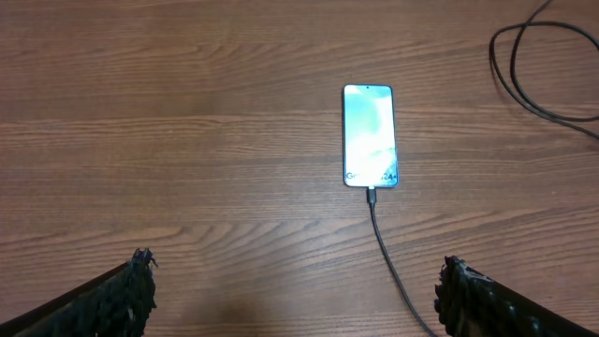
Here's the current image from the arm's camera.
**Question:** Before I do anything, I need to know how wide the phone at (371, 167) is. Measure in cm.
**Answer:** 7.4 cm.

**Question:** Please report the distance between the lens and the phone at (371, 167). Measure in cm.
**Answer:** 43.1 cm.

